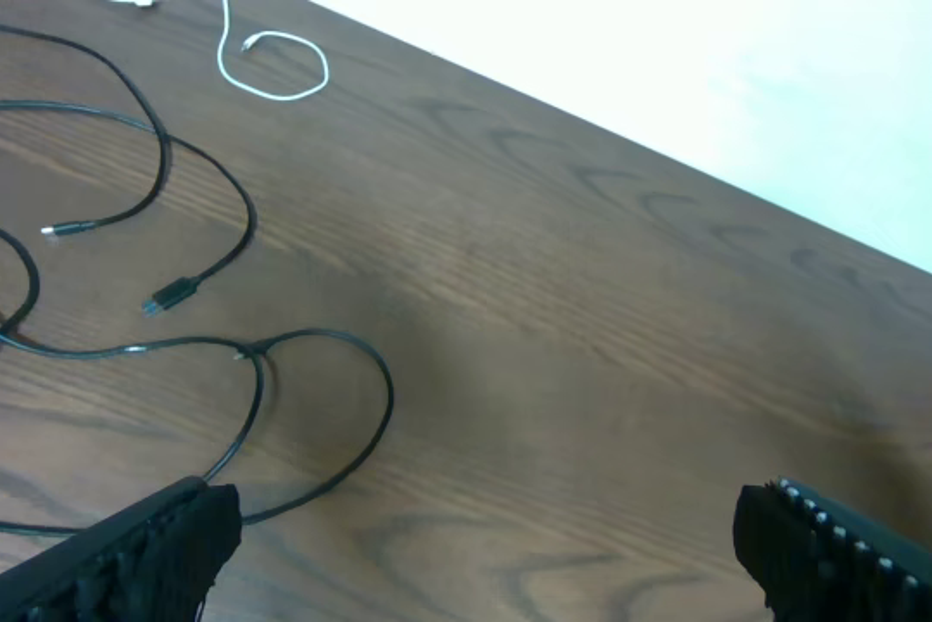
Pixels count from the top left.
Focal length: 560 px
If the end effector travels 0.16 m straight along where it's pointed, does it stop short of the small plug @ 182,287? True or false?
true
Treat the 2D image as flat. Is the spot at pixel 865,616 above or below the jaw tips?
below
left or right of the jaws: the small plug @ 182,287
left
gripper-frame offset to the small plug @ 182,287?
0.248 m to the left, then 0.108 m down, then 0.340 m forward
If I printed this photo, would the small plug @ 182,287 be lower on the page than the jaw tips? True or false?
false
